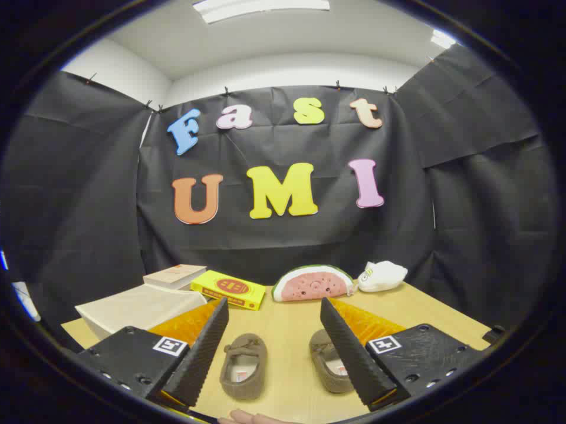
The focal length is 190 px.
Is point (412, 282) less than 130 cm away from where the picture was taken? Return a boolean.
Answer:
True
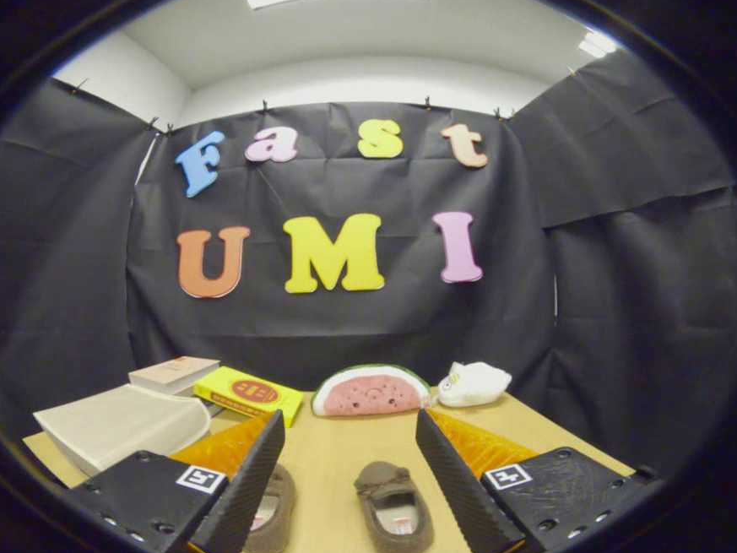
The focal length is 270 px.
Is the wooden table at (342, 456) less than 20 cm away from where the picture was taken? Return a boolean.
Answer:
False
